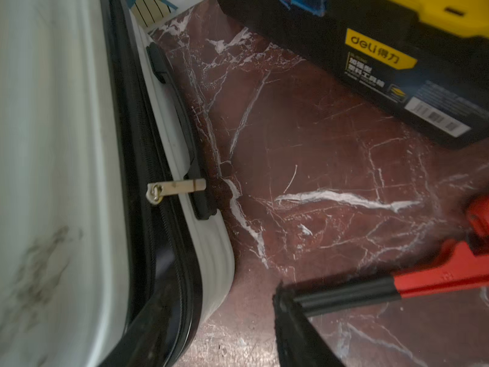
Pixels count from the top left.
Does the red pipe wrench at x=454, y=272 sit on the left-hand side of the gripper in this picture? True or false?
false
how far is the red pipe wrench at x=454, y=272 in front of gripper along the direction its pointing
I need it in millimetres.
56
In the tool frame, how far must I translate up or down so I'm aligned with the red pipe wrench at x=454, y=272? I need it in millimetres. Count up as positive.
-48
